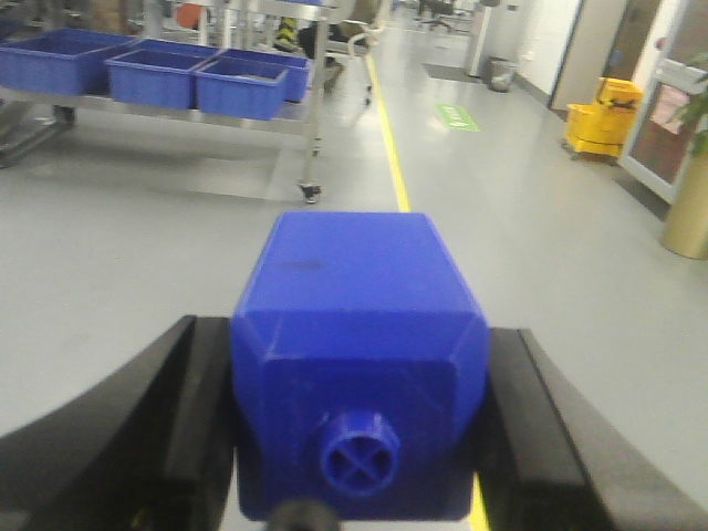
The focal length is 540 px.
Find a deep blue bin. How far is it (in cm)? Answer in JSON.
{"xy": [360, 332], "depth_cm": 8.8}
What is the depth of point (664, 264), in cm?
246.4
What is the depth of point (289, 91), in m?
2.617
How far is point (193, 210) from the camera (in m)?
2.369
